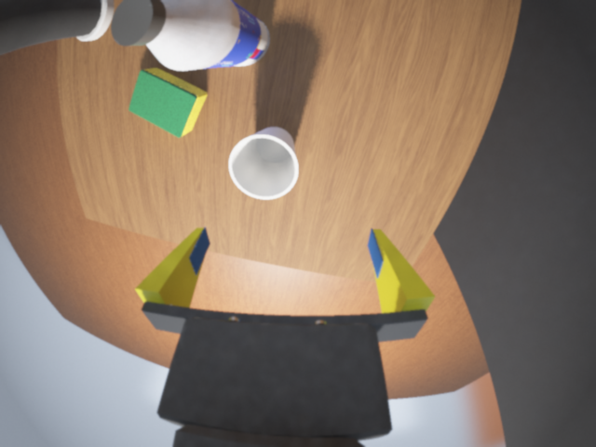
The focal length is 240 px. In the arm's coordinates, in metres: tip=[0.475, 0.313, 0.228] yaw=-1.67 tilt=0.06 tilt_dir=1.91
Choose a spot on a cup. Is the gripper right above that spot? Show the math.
Cup: pixel (264, 164)
Going straight down, the gripper lands at: (304, 136)
Error right in the picture: about -0.056 m
Error up in the picture: about -0.037 m
Picture right, in the arm's axes = (cos(yaw), sin(yaw)) = (cos(-1.67), sin(-1.67)) = (-0.099, -0.995)
Picture up, in the arm's axes = (-sin(yaw), cos(yaw)) = (0.995, -0.099)
Move = error right * picture right + error up * picture up = -0.056 * (-0.099, -0.995) + (-0.037) * (0.995, -0.099) = (-0.031, 0.059) m
Goal = tip + move = (0.475, 0.313) + (-0.031, 0.059) = (0.444, 0.372) m
Length of the move = sqrt((-0.031)^2 + 0.059^2) = 0.067 m
Lined up (within 0.02 m)? 0.067 >= 0.02, so no
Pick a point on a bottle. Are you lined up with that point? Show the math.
Bottle: pixel (192, 32)
Going straight down, the gripper lands at: (304, 136)
Error right in the picture: about -0.061 m
Error up in the picture: about 0.126 m
Picture right, in the arm's axes = (cos(yaw), sin(yaw)) = (cos(-1.67), sin(-1.67)) = (-0.099, -0.995)
Picture up, in the arm's axes = (-sin(yaw), cos(yaw)) = (0.995, -0.099)
Move = error right * picture right + error up * picture up = -0.061 * (-0.099, -0.995) + 0.126 * (0.995, -0.099) = (0.131, 0.048) m
Goal = tip + move = (0.475, 0.313) + (0.131, 0.048) = (0.606, 0.361) m
Length of the move = sqrt(0.131^2 + 0.048^2) = 0.140 m
Lined up (within 0.02 m)? 0.140 >= 0.02, so no
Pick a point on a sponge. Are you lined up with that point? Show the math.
Sponge: pixel (167, 101)
Going straight down, the gripper lands at: (304, 136)
Error right in the picture: about -0.177 m
Error up in the picture: about 0.070 m
Picture right, in the arm's axes = (cos(yaw), sin(yaw)) = (cos(-1.67), sin(-1.67)) = (-0.099, -0.995)
Picture up, in the arm's axes = (-sin(yaw), cos(yaw)) = (0.995, -0.099)
Move = error right * picture right + error up * picture up = -0.177 * (-0.099, -0.995) + 0.070 * (0.995, -0.099) = (0.087, 0.169) m
Goal = tip + move = (0.475, 0.313) + (0.087, 0.169) = (0.562, 0.482) m
Length of the move = sqrt(0.087^2 + 0.169^2) = 0.190 m
Lined up (within 0.02 m)? 0.190 >= 0.02, so no
